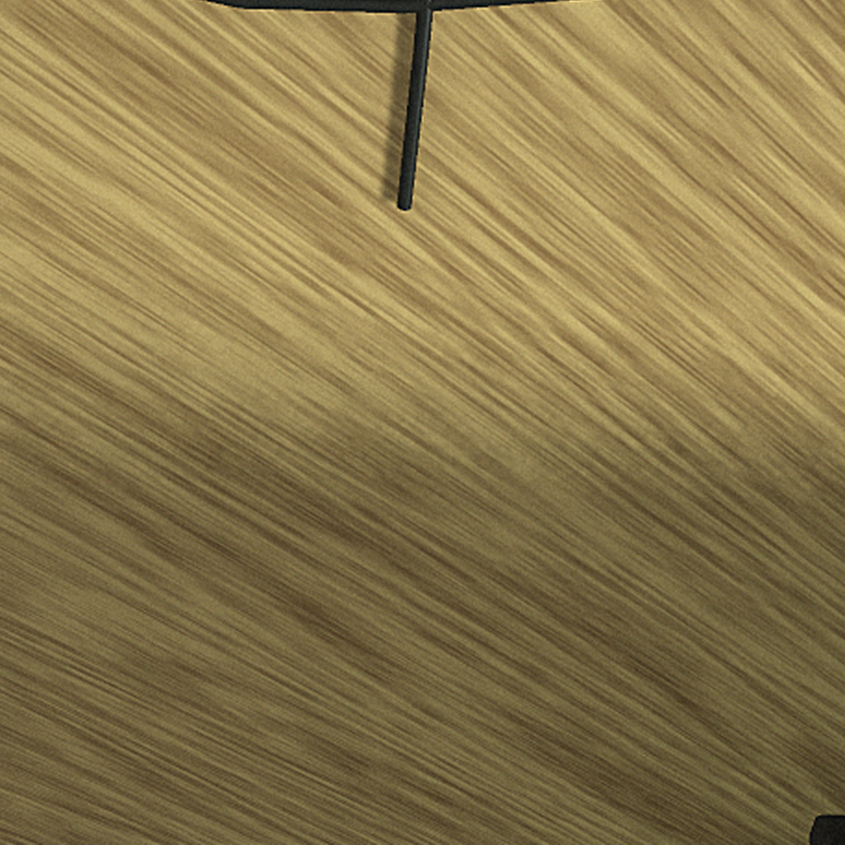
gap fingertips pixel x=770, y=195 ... 24.7 centimetres
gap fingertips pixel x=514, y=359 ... 24.6 centimetres
